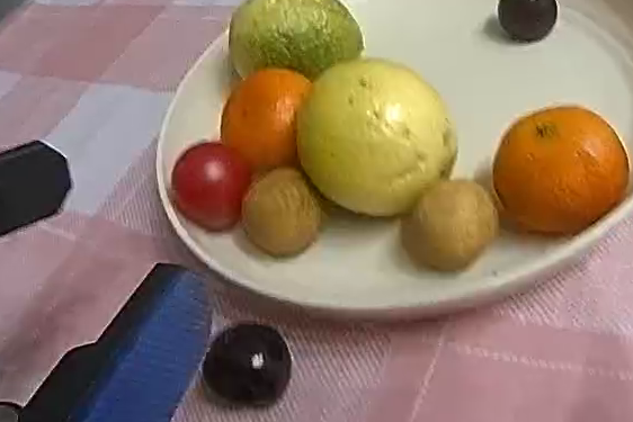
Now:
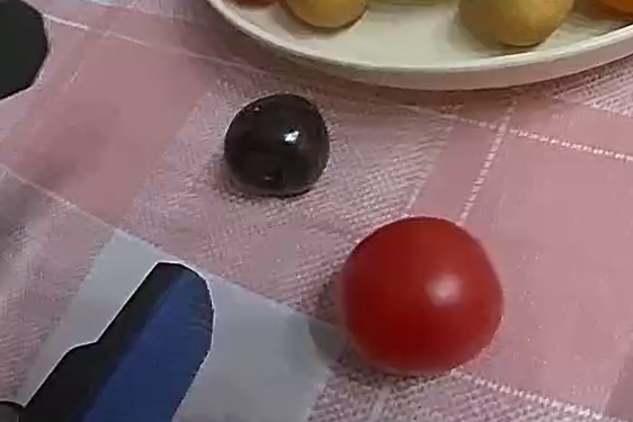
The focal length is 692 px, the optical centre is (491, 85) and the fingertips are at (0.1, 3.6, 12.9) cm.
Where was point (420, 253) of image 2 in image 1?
out of view
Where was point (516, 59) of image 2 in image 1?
[446, 289]
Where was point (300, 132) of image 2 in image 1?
[264, 355]
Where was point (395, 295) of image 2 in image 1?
out of view
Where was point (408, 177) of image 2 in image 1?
[357, 393]
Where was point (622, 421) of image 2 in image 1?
out of view
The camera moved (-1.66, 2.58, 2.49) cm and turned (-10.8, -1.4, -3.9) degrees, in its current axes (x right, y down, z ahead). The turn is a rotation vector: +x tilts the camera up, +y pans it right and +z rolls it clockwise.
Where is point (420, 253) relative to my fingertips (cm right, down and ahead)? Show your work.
Match in image 1: out of view, so can't triangulate
Depth by eye: about 13.2 cm
Right of the camera = (x - centre x) * depth / focal length = (420 - 491) * 13.2 / 692 = -1.4 cm
Down from the camera = (y - centre y) * depth / focal length = (253 - 85) * 13.2 / 692 = 3.2 cm
Offset = (right, down, depth) - fingertips = (-1.4, 3.2, 13.2) - (0.1, 3.6, 12.9) = (-1.5, -0.4, 0.3) cm
Between the fingers? yes
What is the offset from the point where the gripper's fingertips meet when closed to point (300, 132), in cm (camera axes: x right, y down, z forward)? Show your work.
Match in image 1: (264, 355)
Lens distortion: too large to triangulate
Depth by eye: about 16.4 cm
Right of the camera: about -4.7 cm
Down from the camera: about 1.1 cm
Offset = (right, down, depth) - fingertips = (-4.7, 1.1, 16.4) - (0.1, 3.6, 12.9) = (-4.8, -2.5, 3.5) cm
Between the fingers? no
